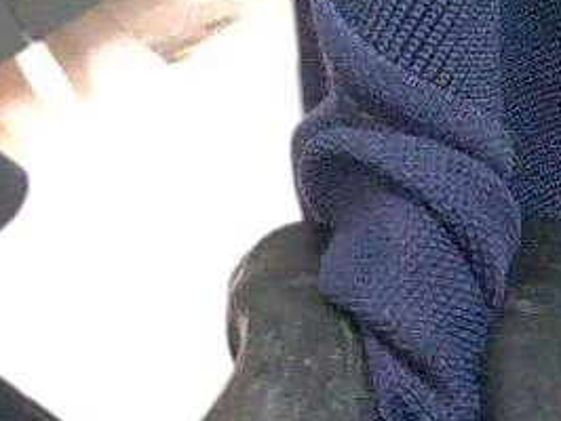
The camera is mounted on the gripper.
1. Estimate how far from the lens the surface at <311, 350> is.
about 6.5 cm
2. Find the distance between the surface at <391, 89> and the camera.
about 7.2 cm
3. What is the direct line distance between the surface at <144, 64> and the surface at <496, 375>?
about 117.6 cm
4. If I drew a straight line from the surface at <311, 350> to the surface at <283, 306>, how long would it be?
about 0.6 cm
5. Report the point-to-point distance between the surface at <254, 394> and the surface at <391, 89>.
about 2.8 cm
